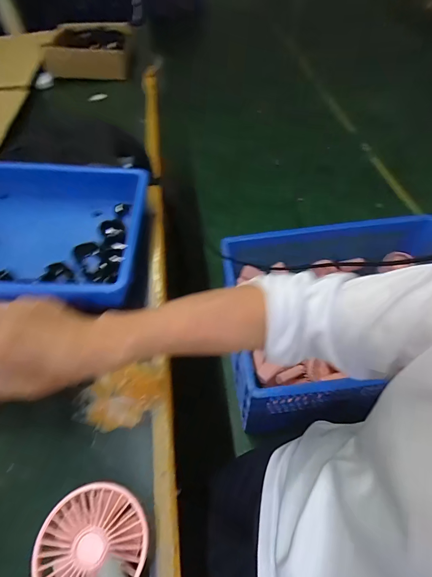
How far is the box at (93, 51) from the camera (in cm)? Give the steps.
Edge pixels: (42, 49), (132, 49)
Real size ≈ 23.5 cm
Size in pixels = 132 - 42 = 90 px
Focal length ≈ 310 px
Distance from the camera = focal length × real size / size in pixels = 310 × 23.5 / 90 = 80.9 cm
